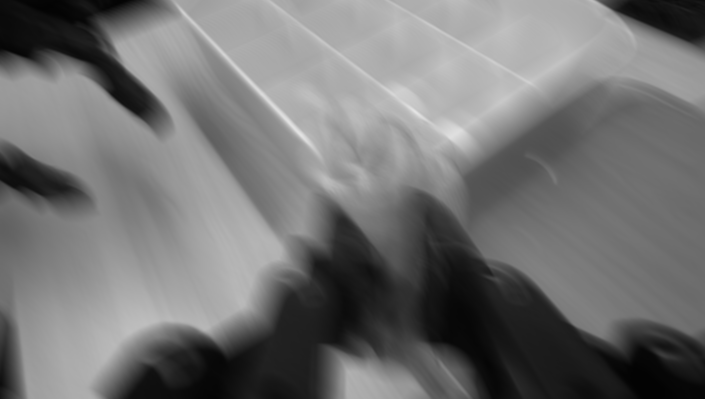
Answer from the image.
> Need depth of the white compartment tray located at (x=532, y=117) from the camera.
roughly 227 mm
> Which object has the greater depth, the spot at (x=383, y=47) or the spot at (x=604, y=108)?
the spot at (x=383, y=47)
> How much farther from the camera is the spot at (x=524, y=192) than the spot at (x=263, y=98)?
roughly 41 mm
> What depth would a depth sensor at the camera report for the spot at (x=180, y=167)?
roughly 309 mm
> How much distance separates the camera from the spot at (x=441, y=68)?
roughly 312 mm
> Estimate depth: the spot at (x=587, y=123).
roughly 298 mm
